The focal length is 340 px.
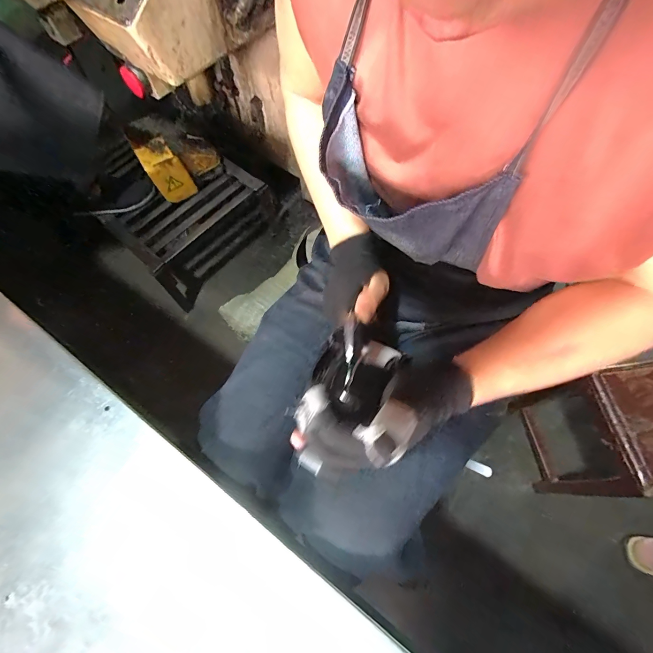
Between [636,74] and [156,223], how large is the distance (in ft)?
3.85

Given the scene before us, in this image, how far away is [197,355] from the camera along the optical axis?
1.26 m

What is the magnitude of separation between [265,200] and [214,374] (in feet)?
2.27

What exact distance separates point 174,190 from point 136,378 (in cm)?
62.9

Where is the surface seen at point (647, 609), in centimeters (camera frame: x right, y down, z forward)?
(85.6, 75.4, 90.9)

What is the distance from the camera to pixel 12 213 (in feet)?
2.84

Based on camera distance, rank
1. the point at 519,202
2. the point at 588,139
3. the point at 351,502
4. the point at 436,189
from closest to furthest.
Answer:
the point at 588,139, the point at 519,202, the point at 436,189, the point at 351,502

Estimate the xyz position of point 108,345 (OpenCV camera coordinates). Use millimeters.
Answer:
(-713, 61, 1113)

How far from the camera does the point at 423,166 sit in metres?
0.28

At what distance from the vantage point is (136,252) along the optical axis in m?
1.04

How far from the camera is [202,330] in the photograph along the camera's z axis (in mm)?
1272

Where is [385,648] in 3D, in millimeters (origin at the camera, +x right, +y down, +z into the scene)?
(50, 276, 292)

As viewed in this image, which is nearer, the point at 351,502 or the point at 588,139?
the point at 588,139

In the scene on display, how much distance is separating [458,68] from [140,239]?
1080mm

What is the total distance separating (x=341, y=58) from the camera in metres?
0.24

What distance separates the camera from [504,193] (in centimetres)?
24.4

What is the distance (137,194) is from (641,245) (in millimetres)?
1412

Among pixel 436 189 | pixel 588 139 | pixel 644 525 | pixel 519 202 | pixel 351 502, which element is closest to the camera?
pixel 588 139

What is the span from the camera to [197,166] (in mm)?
1095

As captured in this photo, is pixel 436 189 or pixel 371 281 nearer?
pixel 436 189

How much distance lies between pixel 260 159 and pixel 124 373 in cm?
90.2

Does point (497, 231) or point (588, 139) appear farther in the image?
point (497, 231)

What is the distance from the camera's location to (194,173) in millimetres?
1096
